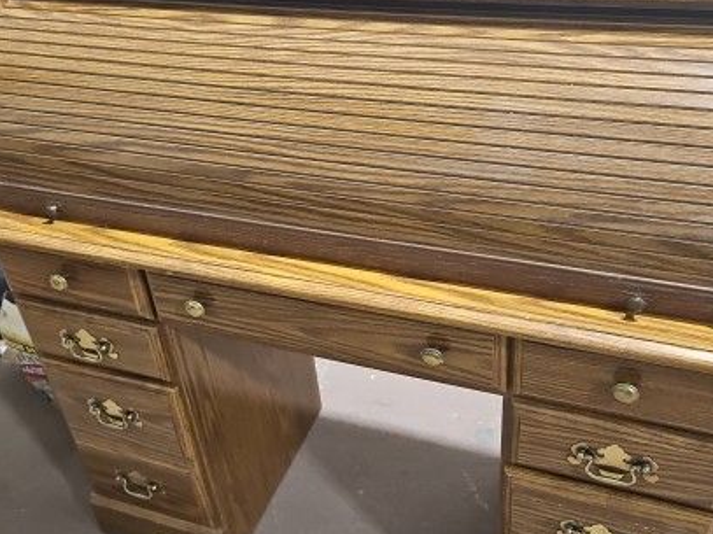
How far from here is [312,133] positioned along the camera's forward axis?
3.88 ft

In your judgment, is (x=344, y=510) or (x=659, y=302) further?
(x=344, y=510)

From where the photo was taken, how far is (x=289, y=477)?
6.91ft

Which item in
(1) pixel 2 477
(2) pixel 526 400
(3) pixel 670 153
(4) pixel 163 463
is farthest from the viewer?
(1) pixel 2 477

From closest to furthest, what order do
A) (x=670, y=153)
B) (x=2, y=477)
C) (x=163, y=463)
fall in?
(x=670, y=153), (x=163, y=463), (x=2, y=477)

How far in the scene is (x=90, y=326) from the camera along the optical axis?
1.52 metres

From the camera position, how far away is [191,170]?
4.12 ft

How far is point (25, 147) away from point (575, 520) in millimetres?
1084

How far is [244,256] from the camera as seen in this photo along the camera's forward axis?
50.5 inches

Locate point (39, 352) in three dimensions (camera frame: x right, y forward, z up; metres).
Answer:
(-0.63, 1.64, -0.17)

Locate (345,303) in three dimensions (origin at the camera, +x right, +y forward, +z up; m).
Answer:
(-0.02, 1.19, -0.05)

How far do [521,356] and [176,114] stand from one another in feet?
2.04

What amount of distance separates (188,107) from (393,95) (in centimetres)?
32

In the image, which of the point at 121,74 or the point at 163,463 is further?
the point at 163,463

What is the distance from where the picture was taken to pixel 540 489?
1.33 metres

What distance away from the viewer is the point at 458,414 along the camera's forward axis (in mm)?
2254

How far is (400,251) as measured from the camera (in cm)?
118

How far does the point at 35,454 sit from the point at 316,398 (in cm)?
76

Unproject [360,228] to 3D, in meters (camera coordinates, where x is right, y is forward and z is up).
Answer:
(0.00, 1.19, 0.05)

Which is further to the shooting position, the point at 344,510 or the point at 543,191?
the point at 344,510

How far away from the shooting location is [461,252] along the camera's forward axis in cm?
115

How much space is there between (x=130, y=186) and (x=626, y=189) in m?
0.74

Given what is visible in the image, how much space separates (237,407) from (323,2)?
94 cm
